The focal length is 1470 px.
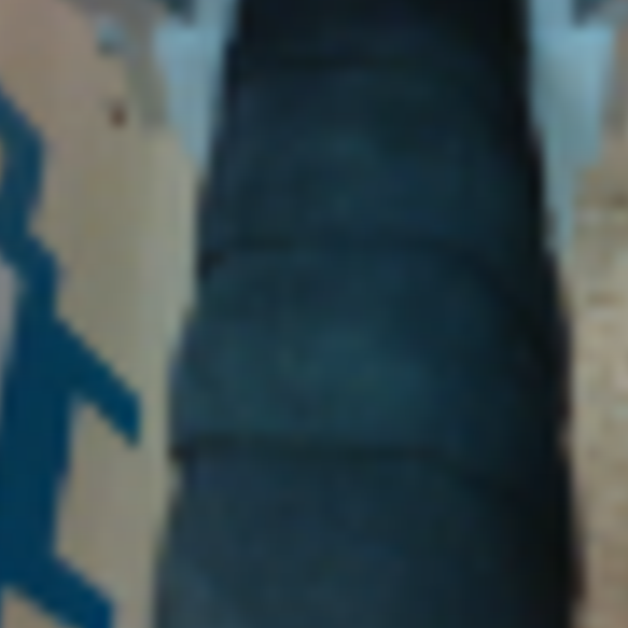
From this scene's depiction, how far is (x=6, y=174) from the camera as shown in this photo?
131 millimetres

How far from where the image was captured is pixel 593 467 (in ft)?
0.857

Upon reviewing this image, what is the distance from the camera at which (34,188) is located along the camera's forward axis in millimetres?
134

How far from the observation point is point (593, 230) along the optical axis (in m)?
0.282
